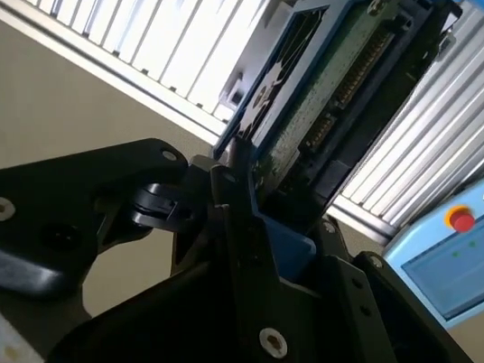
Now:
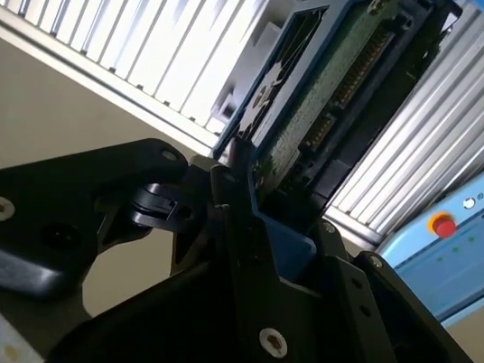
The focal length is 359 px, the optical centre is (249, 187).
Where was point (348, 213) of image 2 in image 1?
[360, 205]
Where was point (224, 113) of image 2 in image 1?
[232, 100]
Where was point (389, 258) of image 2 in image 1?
[402, 253]
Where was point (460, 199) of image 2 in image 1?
[481, 191]
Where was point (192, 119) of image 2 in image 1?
[200, 106]
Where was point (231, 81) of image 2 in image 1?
[240, 67]
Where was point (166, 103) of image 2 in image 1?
[172, 89]
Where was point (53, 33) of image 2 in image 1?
[54, 14]
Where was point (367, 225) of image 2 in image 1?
[381, 217]
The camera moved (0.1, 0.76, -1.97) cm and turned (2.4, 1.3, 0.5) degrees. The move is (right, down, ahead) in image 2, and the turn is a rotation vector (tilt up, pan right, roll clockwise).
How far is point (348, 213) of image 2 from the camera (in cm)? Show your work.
In image 1: (360, 205)
Lens distortion: small
Corrected for the turn = (360, 205) rotated by (-2.4, -1.3, -0.5) degrees = (352, 219)
Disparity in y = 219 - 213 = 6 px, too small to triangulate
Estimated depth: about 55.7 cm
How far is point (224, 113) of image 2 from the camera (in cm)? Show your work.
In image 1: (232, 100)
Lens distortion: small
Corrected for the turn = (232, 100) rotated by (-2.4, -1.3, -0.5) degrees = (223, 116)
Disparity in y = 116 - 113 = 3 px, too small to triangulate
Estimated depth: about 48.2 cm
